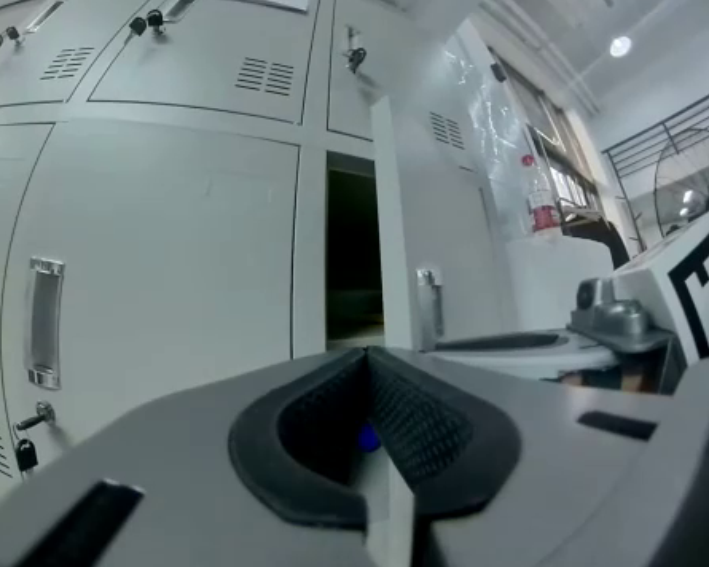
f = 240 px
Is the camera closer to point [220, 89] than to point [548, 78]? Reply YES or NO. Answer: YES
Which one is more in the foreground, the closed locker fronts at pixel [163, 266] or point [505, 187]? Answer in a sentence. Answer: Pretty sure it's the closed locker fronts at pixel [163, 266].
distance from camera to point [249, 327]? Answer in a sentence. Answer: Its depth is about 0.196 m.
